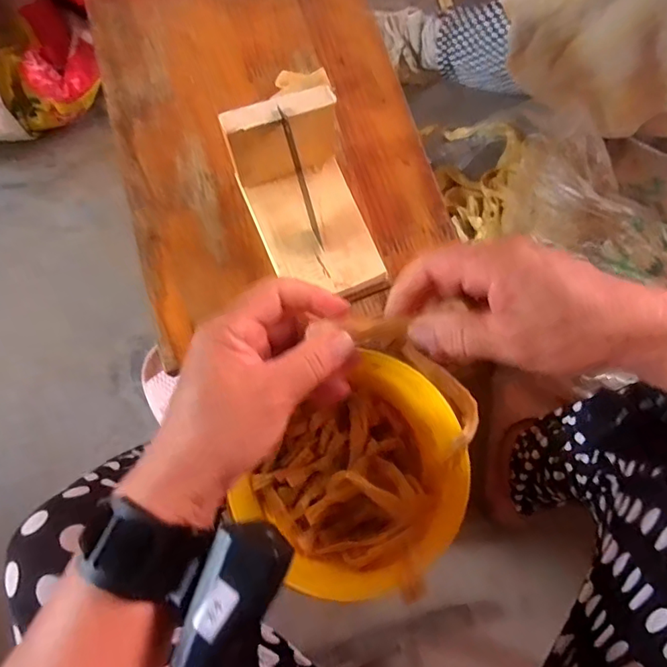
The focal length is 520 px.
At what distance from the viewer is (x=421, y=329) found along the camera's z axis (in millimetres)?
281

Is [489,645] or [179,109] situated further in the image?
[489,645]

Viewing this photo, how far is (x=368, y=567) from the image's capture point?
614 mm

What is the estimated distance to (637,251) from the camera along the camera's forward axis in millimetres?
645

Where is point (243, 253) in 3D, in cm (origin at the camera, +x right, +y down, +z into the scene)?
(-6.9, -6.1, 40.0)

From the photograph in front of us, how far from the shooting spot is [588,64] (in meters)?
0.62

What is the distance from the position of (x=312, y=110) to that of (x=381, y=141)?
0.10 meters

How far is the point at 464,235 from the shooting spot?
33.19 inches

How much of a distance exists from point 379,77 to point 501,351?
0.29 metres

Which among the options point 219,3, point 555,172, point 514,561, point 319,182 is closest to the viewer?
point 319,182

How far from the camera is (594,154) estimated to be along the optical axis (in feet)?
2.23

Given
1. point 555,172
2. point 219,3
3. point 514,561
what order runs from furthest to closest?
point 514,561 > point 555,172 > point 219,3

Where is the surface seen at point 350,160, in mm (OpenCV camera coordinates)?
(14, -140, 420)

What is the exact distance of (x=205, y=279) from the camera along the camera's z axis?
395 mm

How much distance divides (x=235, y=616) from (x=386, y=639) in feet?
1.81

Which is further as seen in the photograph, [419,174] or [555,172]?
[555,172]

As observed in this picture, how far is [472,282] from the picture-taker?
0.853ft

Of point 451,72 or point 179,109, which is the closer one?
point 179,109

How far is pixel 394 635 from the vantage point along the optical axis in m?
0.69

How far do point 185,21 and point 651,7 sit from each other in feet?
1.61

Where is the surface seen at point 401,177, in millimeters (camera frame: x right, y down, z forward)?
(55, -126, 421)

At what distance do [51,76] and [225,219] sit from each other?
64.4cm

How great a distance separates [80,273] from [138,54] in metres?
0.53
